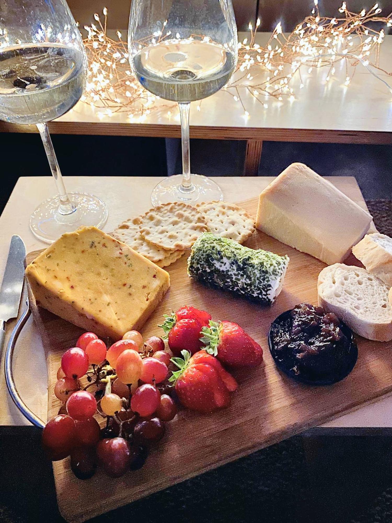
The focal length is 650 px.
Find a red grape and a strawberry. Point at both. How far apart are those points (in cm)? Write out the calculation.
Red grape: pixel (59, 437), depth ≈ 38.6 cm
Strawberry: pixel (231, 344), depth ≈ 42.6 cm
Gap across the image ≈ 11.6 cm
Depth gap = 42.6 - 38.6 = 4.0 cm
Straight-line distance = sqrt(gap across the image^2 + depth gap^2) = sqrt(11.6^2 + 4.0^2) = 12.3 cm
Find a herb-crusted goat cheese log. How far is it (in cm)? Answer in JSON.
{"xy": [237, 267], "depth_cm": 47.1}
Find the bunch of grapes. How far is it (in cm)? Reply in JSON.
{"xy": [113, 400], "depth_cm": 40.1}
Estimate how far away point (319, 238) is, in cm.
49.4
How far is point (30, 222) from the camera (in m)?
0.557
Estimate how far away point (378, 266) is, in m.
0.473
